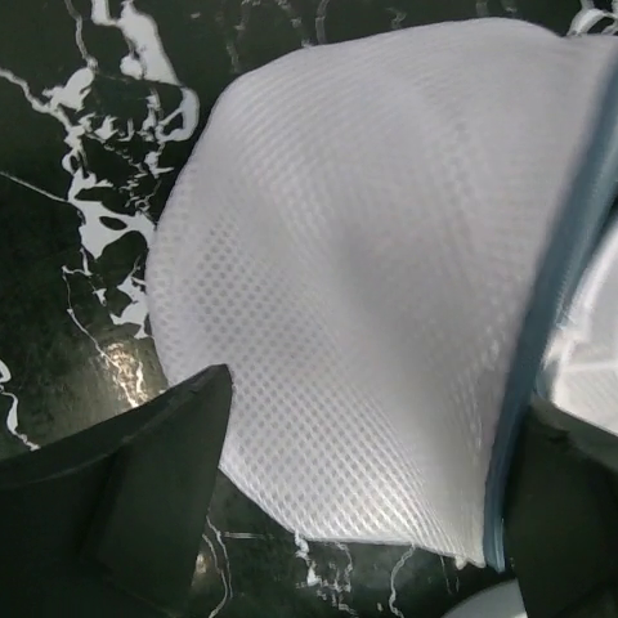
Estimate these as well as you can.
The side-to-side move that centers the gripper on the fabric at column 304, row 263 is 18 mm to the left.
The along-axis distance from the fingertips to the fabric at column 304, row 263 works out to 41 mm.
